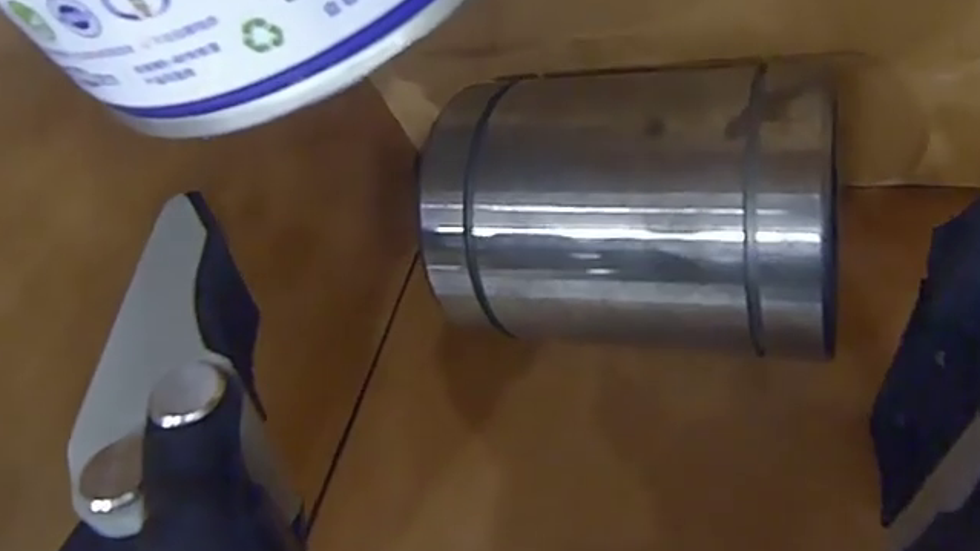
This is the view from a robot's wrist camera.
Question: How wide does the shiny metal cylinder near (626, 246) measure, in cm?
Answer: 5.0 cm

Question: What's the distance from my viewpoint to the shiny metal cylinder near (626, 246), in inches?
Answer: 4.9 in

